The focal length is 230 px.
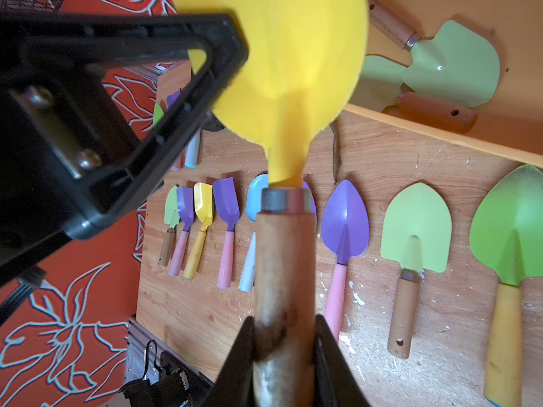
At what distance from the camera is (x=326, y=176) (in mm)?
355

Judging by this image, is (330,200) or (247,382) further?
(330,200)

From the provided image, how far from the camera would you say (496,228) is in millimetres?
224

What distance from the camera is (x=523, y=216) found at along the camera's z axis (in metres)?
0.21

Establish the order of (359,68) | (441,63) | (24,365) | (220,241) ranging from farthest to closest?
(24,365), (220,241), (441,63), (359,68)

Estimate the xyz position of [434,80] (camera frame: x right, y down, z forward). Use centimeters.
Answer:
(20.0, -14.0, 26.5)

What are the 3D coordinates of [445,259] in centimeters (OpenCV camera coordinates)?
(19.7, 5.9, 24.7)

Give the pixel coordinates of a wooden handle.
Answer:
(285, 264)

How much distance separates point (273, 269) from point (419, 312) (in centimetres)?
28.4

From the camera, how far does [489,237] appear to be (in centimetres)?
22.8

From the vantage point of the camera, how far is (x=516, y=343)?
0.20 meters

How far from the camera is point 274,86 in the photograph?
10.0cm

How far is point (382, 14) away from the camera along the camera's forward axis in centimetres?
28.2

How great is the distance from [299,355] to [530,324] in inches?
11.34

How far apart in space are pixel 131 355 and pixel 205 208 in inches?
21.50

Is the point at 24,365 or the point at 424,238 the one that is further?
the point at 24,365

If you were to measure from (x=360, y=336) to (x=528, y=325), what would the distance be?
0.17 meters

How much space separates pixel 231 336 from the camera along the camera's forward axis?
464mm
